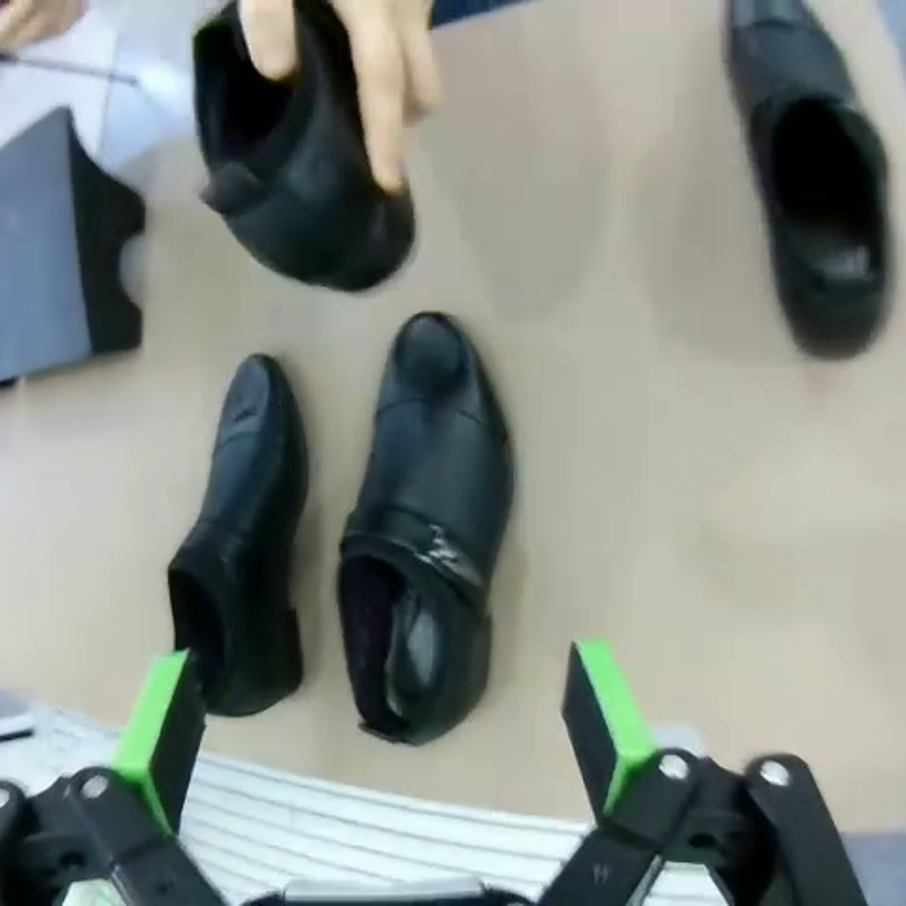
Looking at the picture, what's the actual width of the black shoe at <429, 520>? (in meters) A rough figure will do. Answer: Approximately 0.09 m.
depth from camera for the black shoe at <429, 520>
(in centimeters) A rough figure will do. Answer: About 39 cm from the camera.
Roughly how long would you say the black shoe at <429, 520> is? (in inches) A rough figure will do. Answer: Roughly 10 in.
